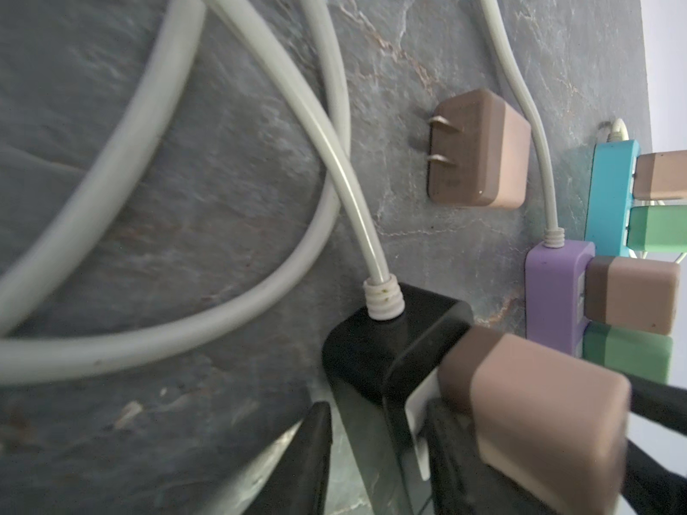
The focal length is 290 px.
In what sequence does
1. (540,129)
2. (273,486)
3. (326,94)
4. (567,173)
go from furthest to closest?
(567,173)
(540,129)
(326,94)
(273,486)

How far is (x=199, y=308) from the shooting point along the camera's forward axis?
0.266 ft

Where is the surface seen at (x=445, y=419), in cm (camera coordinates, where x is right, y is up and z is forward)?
(2.9, -4.3, 8.0)

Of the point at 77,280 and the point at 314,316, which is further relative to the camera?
the point at 314,316

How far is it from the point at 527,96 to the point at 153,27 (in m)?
0.17

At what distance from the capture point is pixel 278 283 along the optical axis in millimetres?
85

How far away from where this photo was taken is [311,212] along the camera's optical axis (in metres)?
0.10

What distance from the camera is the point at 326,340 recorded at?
105 millimetres

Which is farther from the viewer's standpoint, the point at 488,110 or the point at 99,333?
the point at 488,110

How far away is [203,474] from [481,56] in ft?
0.65

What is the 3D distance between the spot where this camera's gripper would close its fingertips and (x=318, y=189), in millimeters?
73

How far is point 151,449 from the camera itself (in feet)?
0.26

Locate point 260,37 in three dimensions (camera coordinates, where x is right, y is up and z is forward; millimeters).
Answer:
(-18, 45, 65)

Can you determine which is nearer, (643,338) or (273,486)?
(273,486)

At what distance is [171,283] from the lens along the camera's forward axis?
0.08m

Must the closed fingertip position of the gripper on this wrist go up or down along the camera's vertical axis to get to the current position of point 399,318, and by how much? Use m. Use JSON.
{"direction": "up", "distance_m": 0.030}

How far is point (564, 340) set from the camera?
0.19 meters

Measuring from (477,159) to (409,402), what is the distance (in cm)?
8.6

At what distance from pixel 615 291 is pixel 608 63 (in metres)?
0.25

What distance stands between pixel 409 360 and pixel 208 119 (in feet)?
0.27

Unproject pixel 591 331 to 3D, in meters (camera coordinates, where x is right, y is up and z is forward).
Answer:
(0.184, -0.051, 0.197)

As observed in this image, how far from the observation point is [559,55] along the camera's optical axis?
0.650 ft

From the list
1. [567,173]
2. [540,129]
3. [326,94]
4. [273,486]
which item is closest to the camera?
[273,486]

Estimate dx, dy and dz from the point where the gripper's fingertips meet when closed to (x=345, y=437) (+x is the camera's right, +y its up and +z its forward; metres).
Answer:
(-0.008, -0.017, 0.021)

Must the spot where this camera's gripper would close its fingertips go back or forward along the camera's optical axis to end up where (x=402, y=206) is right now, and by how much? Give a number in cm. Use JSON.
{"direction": "forward", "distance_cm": 2.6}

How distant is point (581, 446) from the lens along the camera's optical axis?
2.40 inches

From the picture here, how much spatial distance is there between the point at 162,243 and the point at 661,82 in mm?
713
